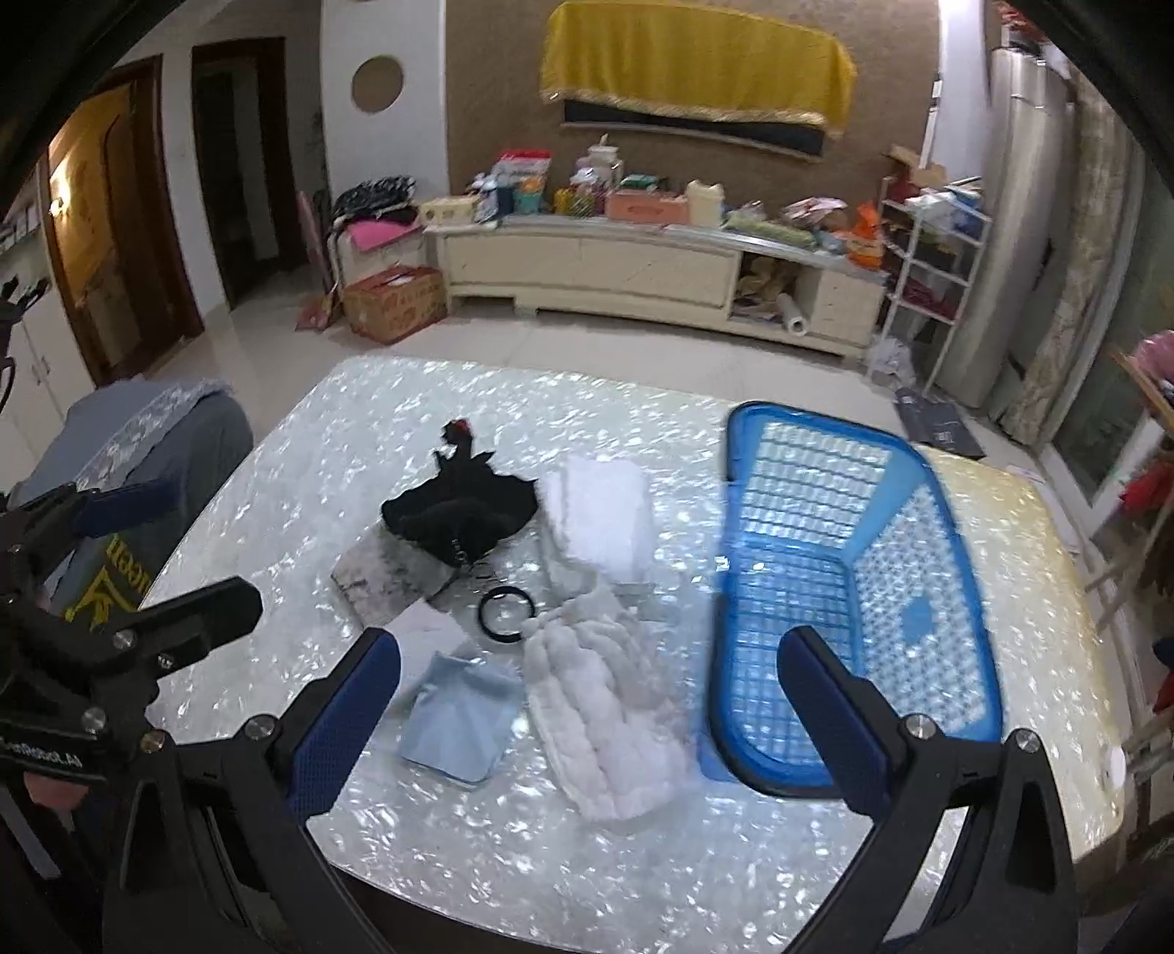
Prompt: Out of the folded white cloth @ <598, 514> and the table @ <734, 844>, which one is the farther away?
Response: folded white cloth

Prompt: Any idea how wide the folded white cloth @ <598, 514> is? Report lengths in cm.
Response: 8.7

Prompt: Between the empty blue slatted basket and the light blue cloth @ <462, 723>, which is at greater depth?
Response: empty blue slatted basket

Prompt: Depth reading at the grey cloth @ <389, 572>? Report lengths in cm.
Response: 34.9

